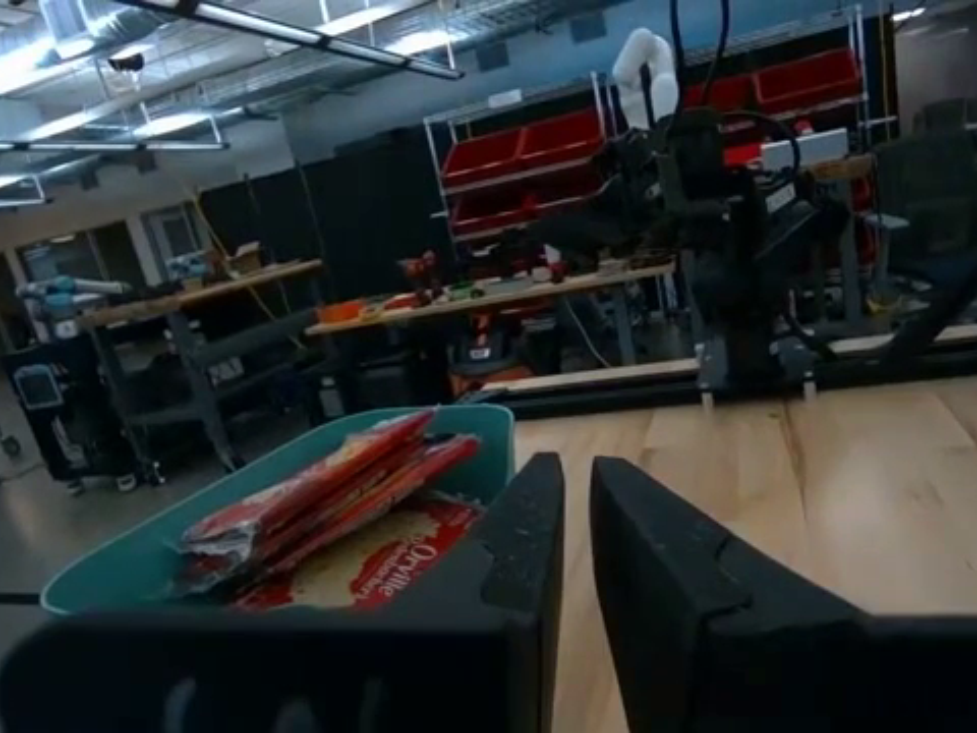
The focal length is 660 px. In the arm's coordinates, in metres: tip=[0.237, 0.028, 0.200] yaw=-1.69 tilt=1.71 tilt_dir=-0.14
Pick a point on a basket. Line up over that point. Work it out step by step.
Basket: at (112, 575)
Where the gripper would land: below the picture
Gap right in the picture ≈ -0.273 m
Gap up in the picture ≈ 0.245 m
Picture right, in the arm's axes = (cos(yaw), sin(yaw)) = (cos(-1.69), sin(-1.69)) = (-0.119, -0.993)
Picture up, in the arm's axes = (-sin(yaw), cos(yaw)) = (0.993, -0.119)
Move = gap right * picture right + gap up * picture up = -0.273 * (-0.119, -0.993) + 0.245 * (0.993, -0.119) = (0.276, 0.242) m
Goal = tip + move = (0.237, 0.028) + (0.276, 0.242) = (0.513, 0.270) m
Length of the move = sqrt(0.276^2 + 0.242^2) = 0.367 m
Lined up already (within 0.02 m)? 0.367 >= 0.02, so no
